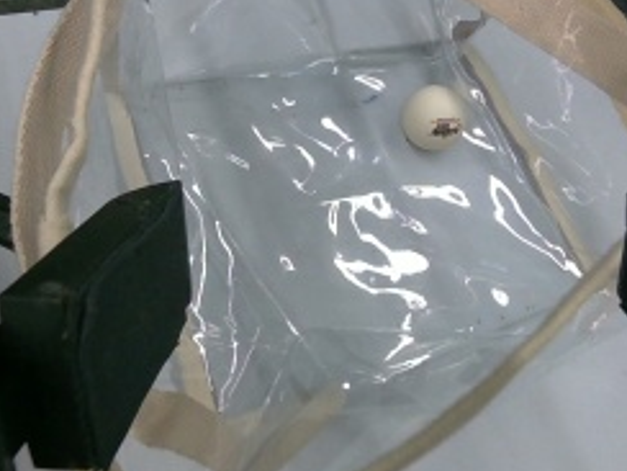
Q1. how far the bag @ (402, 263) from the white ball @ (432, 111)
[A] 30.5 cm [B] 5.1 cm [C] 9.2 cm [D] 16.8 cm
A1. C

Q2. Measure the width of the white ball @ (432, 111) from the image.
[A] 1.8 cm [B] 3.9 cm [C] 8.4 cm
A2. B

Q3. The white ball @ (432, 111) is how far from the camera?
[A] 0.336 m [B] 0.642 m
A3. A

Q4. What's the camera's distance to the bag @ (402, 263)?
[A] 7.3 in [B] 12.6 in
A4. B

